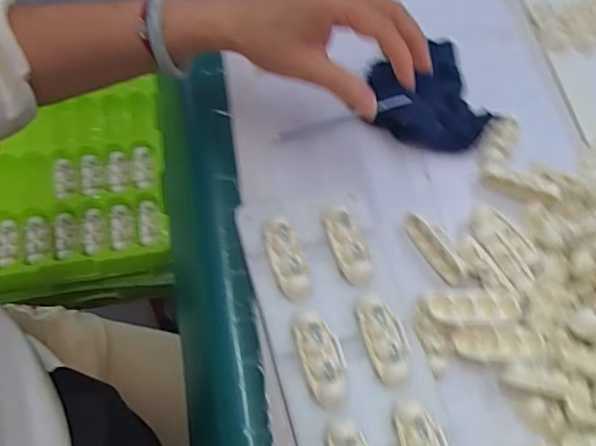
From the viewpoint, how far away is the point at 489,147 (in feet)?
1.58

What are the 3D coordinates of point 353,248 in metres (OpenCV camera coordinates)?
(0.040, 0.018, 0.402)

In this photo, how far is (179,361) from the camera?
0.55 metres

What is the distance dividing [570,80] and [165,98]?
47.3 centimetres

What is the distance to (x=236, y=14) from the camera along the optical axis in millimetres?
378

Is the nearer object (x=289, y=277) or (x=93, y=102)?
(x=289, y=277)

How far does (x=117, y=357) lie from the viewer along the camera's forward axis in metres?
0.53

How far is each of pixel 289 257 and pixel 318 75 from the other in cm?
12.5

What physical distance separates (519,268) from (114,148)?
1.611 feet

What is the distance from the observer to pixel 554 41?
0.56 metres

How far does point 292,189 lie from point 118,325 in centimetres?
25.7

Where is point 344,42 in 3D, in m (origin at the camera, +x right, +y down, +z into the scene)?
(0.041, -0.159, 0.496)

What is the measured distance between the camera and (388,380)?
36.7cm

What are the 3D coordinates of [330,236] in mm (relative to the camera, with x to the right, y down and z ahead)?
(24, 10, 412)

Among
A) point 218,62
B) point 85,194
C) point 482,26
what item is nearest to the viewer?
point 218,62

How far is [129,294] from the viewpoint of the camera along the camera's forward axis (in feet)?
2.22

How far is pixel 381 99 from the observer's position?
49.3 cm

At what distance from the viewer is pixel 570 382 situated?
390mm

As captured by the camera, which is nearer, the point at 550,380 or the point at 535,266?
the point at 550,380

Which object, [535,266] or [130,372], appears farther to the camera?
[130,372]

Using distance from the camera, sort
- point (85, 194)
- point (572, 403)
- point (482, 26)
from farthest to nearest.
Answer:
point (85, 194) > point (482, 26) > point (572, 403)

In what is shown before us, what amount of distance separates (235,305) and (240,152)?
128 millimetres

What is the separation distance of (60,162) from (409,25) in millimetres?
471
